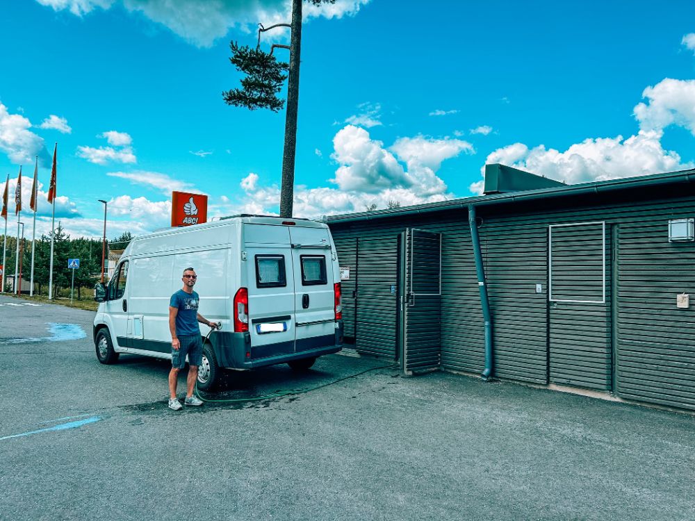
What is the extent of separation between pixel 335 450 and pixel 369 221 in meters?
6.18

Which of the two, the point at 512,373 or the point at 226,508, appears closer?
the point at 226,508

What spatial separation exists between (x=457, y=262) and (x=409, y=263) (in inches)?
39.6

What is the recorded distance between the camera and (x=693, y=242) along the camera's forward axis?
6.07 metres

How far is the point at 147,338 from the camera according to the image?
8062mm

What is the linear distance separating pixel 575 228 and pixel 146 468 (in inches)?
255

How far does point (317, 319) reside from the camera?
7.41 m

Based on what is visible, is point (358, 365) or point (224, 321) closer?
point (224, 321)

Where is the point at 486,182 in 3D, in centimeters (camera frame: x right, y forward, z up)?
(266, 895, 150)

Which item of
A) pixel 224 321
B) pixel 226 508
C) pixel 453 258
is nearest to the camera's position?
pixel 226 508

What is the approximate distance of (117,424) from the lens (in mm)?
5469

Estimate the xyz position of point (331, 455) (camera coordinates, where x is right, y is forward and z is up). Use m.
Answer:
(-0.16, 4.52, -1.88)

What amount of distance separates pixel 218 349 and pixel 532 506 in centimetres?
447

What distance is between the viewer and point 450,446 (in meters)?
4.79

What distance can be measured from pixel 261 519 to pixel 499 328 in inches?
221

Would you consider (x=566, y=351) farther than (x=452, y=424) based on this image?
Yes

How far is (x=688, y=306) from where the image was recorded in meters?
6.04

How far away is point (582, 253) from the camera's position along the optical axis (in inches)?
277

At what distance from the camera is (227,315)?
6.48 metres

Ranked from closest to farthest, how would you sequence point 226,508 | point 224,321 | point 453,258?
point 226,508 → point 224,321 → point 453,258

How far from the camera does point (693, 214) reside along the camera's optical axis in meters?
6.05

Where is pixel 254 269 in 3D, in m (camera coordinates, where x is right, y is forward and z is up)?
(-1.32, 6.63, -0.13)

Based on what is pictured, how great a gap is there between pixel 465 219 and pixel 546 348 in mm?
2635
